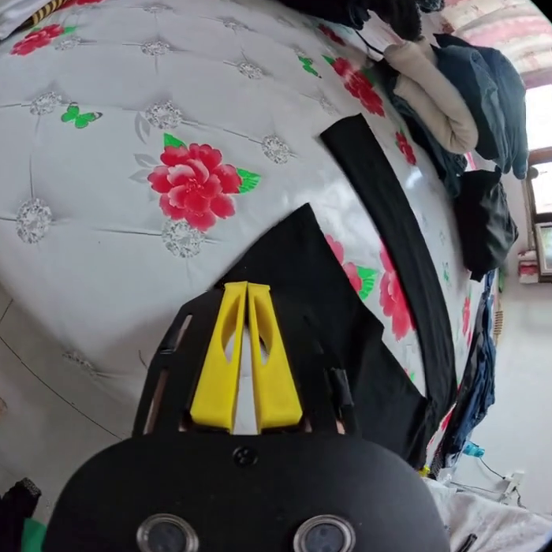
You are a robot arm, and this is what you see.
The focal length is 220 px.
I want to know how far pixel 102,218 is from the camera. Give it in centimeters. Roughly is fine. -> 12 cm
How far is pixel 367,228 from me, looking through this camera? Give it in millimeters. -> 272 mm
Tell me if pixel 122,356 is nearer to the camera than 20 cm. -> yes
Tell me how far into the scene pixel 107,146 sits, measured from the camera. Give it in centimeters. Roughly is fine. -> 12 cm
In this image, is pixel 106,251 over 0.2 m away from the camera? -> no
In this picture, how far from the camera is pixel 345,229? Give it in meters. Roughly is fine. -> 0.25 m
